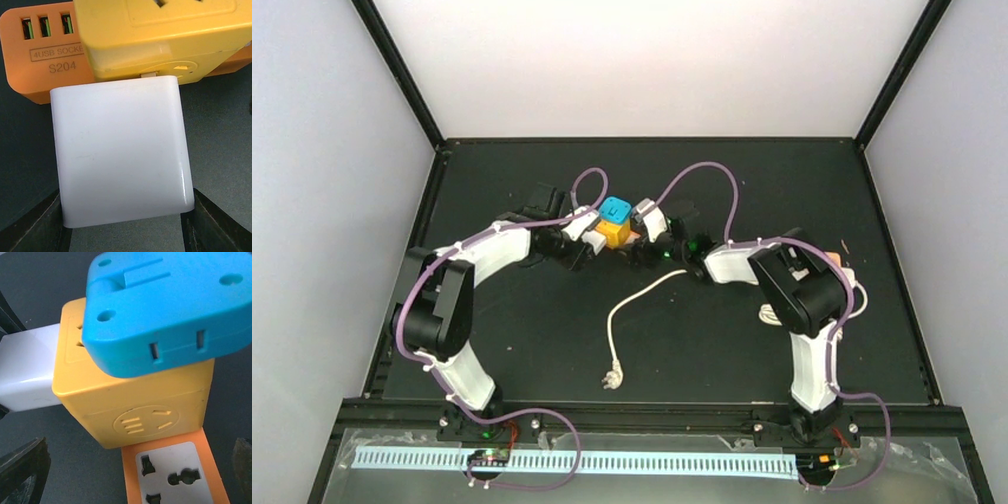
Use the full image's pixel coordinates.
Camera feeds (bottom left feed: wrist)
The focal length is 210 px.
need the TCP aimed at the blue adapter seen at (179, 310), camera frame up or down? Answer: up
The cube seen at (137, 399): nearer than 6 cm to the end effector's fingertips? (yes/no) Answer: yes
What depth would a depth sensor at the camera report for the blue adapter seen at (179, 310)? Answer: 5.4 cm
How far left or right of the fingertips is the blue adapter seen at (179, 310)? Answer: right: 0.9 cm
